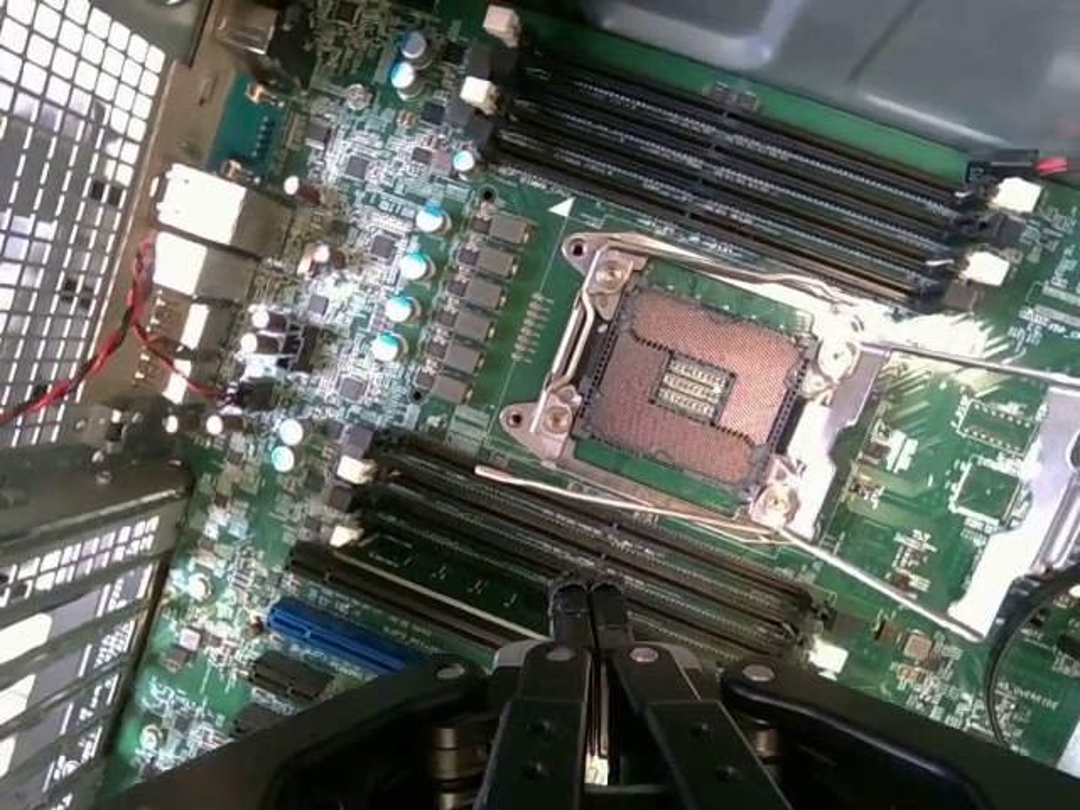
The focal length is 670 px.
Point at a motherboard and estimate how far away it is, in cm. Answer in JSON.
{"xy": [638, 316], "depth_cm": 20.0}
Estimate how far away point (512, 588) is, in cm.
20.3
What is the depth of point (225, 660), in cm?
22.7
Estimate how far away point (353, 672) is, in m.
0.222
